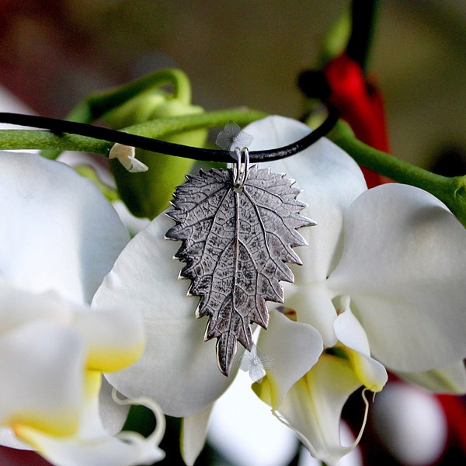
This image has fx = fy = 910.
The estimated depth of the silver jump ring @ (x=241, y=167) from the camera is 7.1 inches.
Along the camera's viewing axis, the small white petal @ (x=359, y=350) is 6.8 inches out.
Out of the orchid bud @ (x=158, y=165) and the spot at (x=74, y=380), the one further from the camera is the orchid bud @ (x=158, y=165).
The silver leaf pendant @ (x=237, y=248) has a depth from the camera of 6.9 inches.
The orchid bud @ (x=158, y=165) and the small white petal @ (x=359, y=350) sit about 2.5 inches from each other.
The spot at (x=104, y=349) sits 6.2 inches from the camera.
